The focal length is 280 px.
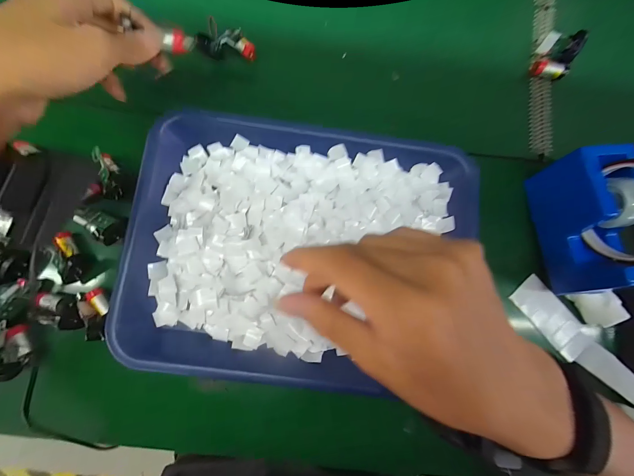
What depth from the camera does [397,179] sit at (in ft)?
0.991

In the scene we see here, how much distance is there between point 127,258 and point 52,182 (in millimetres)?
152

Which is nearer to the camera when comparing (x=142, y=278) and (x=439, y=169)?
(x=142, y=278)

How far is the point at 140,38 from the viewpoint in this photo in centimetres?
22.3

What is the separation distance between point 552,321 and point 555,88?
1.368 ft

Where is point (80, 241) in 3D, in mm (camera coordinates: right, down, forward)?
(-247, 4, 289)

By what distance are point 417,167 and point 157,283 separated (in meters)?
0.298

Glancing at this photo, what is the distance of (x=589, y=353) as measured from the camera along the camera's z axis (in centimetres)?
29.4

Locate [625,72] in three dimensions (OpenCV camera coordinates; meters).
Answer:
(0.426, -0.229, 0.383)

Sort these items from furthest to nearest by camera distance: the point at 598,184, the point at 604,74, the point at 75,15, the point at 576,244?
the point at 604,74 → the point at 576,244 → the point at 598,184 → the point at 75,15

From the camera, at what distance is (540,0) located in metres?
0.347

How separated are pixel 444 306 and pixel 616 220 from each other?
0.829ft

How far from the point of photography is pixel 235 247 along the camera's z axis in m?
0.279

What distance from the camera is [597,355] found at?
29.1cm

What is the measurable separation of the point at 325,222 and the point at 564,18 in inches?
21.58

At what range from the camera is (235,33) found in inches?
11.53

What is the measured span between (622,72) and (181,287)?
640 mm

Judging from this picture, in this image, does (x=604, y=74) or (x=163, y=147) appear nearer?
(x=163, y=147)

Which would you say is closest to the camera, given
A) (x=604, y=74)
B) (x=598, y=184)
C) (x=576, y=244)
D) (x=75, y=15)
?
(x=75, y=15)

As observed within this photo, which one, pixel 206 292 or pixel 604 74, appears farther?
pixel 604 74

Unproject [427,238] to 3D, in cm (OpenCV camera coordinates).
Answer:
(6.2, 0.0, 15.6)

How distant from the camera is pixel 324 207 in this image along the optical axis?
29.2 cm

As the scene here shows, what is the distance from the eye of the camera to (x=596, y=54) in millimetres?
428
